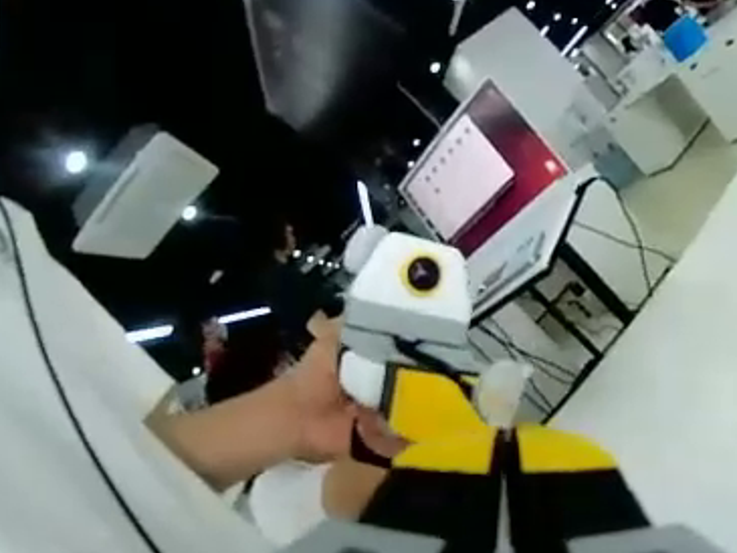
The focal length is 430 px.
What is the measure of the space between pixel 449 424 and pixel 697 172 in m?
3.423

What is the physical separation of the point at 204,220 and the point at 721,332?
4213mm

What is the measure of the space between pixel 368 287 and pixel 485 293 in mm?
366

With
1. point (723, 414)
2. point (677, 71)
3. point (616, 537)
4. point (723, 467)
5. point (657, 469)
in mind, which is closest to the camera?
point (616, 537)

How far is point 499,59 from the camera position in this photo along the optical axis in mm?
4282

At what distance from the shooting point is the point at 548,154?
639mm

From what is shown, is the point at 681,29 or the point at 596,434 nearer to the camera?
the point at 596,434

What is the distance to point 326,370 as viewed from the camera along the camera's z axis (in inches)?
10.94

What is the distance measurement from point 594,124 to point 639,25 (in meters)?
1.583

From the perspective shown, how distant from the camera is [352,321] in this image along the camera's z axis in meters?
0.257

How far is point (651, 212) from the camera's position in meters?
2.714

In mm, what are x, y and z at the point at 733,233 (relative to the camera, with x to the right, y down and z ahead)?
(488, -51, 415)

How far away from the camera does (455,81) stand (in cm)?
479.8

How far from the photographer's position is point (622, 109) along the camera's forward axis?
307.1 centimetres

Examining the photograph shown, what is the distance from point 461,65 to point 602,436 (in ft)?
16.238

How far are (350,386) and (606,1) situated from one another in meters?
5.854

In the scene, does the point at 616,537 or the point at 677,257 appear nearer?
the point at 616,537

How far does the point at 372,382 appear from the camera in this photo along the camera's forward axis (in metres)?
0.191

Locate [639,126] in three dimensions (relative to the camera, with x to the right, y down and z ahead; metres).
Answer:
(2.365, -1.361, 3.047)

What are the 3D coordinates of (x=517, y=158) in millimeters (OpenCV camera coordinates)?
(256, -208, 685)

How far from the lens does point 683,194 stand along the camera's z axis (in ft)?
7.820

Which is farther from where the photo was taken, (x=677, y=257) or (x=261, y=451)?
(x=677, y=257)

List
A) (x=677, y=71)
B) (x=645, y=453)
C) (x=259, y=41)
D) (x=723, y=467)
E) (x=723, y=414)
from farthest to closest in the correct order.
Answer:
(x=677, y=71)
(x=259, y=41)
(x=645, y=453)
(x=723, y=414)
(x=723, y=467)
